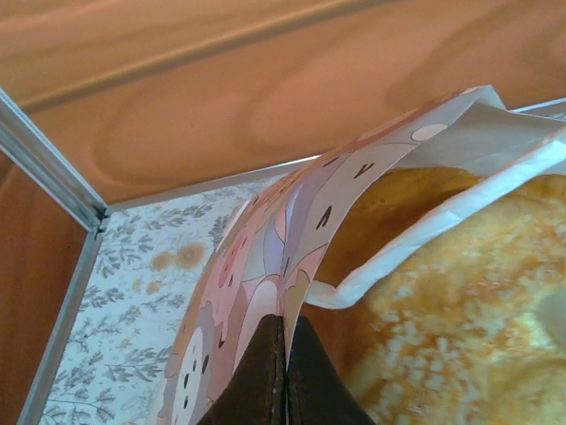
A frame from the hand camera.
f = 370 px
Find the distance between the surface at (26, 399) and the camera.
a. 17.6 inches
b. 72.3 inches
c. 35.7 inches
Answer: a.
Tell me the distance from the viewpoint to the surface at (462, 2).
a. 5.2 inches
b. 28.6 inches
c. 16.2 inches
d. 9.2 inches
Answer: c.
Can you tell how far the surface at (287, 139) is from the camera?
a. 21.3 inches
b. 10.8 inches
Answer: a.
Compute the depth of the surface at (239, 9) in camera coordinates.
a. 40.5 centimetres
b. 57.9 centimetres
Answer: a.
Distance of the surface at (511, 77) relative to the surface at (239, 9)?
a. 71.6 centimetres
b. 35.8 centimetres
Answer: b.
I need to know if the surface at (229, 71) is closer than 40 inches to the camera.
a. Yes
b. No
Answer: a.
